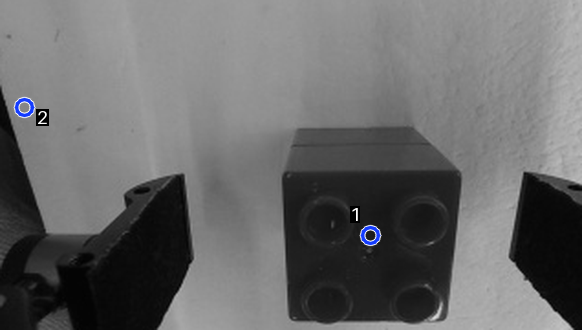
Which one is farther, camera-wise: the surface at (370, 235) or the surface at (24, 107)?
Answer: The surface at (24, 107).
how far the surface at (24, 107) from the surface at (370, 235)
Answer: Approximately 9.8cm.
